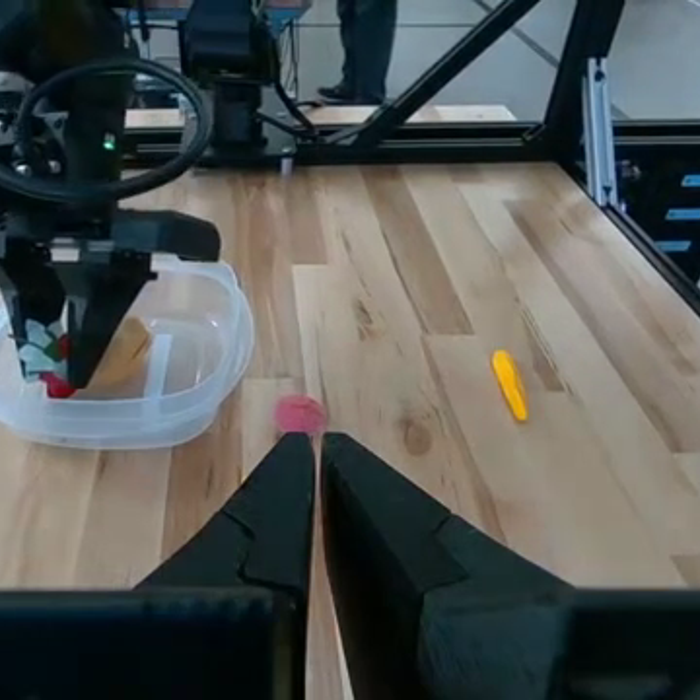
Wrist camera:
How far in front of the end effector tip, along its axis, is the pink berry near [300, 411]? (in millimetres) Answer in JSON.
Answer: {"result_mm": 278}
